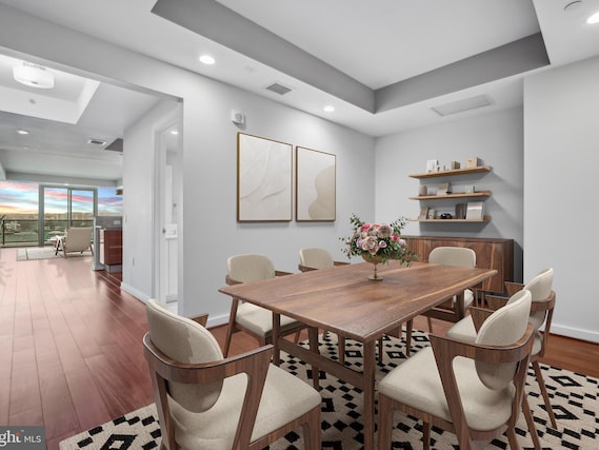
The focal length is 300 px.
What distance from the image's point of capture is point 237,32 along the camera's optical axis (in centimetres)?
274

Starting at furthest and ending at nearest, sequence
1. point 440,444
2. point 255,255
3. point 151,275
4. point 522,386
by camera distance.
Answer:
point 151,275
point 255,255
point 440,444
point 522,386

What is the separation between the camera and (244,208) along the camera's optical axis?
139 inches

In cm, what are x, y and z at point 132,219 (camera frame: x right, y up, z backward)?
(-258, 8, -476)

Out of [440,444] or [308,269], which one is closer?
[440,444]

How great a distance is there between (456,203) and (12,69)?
6.14 m

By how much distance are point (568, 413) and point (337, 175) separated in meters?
3.69

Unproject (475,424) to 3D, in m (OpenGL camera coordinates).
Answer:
(0.60, -0.68, -1.01)

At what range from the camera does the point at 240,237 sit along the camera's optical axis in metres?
3.53

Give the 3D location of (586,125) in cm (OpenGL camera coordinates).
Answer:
(273, 94, -277)

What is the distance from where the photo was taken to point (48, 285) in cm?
526

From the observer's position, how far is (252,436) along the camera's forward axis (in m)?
0.97

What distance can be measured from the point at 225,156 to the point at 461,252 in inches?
104

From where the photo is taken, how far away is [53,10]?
225 cm

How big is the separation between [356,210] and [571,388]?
3511mm

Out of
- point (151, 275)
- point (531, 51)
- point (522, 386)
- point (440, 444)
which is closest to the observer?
point (522, 386)

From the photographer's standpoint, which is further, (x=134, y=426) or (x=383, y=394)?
(x=134, y=426)

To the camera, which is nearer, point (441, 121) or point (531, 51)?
point (531, 51)

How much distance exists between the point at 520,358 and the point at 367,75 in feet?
12.3

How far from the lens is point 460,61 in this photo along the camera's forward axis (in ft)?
11.4

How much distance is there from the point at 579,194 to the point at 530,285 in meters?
2.19

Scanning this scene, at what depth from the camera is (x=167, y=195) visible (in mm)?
5010

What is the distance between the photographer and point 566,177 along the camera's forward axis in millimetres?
2870
